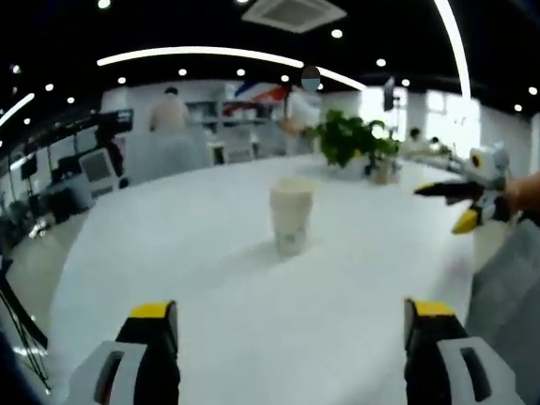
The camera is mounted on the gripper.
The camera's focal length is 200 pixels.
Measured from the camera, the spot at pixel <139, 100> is 365cm away.
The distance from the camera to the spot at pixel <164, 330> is 7cm.
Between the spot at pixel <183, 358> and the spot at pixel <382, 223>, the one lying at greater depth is the spot at pixel <382, 223>.
